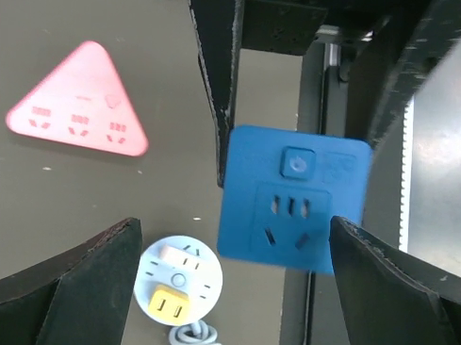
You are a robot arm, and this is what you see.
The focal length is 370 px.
When the yellow plug is the comparison point, does the blue cube adapter sit farther from the camera or closer to it? Closer.
is the blue cube adapter less than 1.3 in across
Reply YES or NO. NO.
Keeping the blue cube adapter where it is, which way must the yellow plug be moved to reach it, right or left? Right.
Compared with the blue cube adapter, is the yellow plug down or up in the picture? Down.
